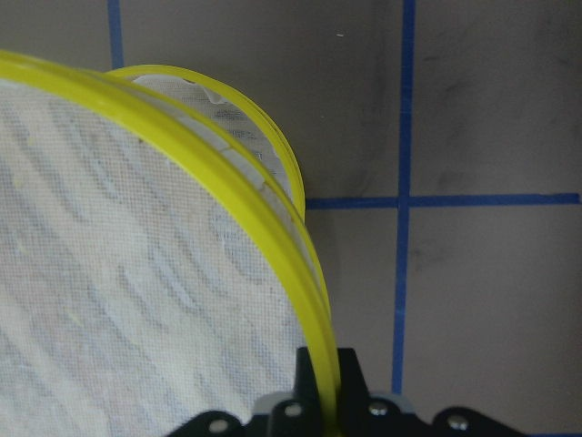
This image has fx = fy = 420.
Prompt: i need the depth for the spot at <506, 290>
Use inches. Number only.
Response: 15.3

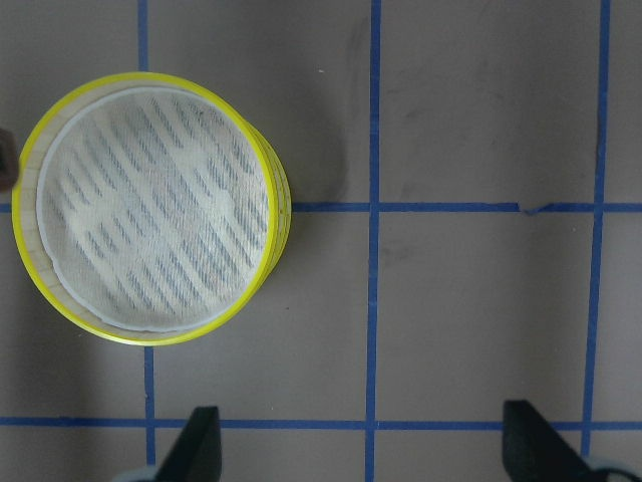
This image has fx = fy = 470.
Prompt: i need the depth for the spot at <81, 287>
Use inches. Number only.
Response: 16.2

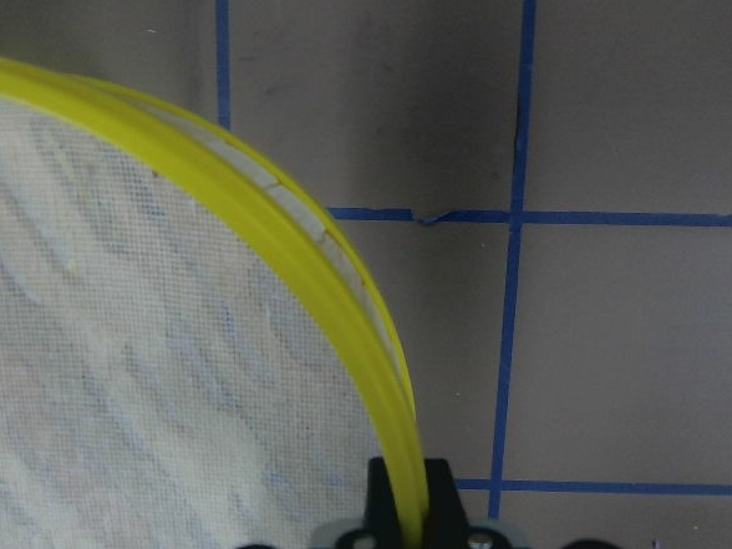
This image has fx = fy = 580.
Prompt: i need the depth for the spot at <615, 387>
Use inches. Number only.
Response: 19.5

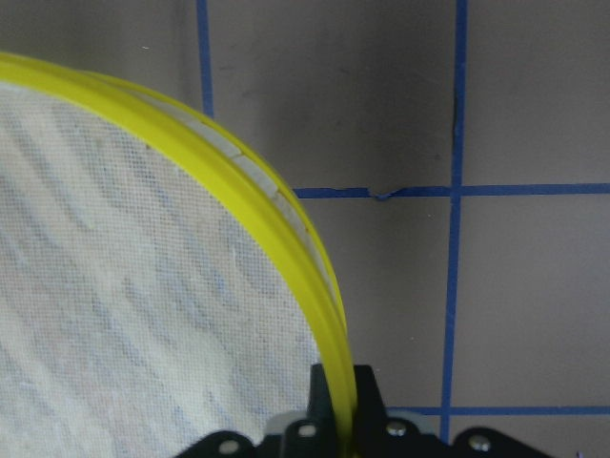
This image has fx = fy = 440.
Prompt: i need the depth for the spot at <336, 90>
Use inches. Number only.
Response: 16.3

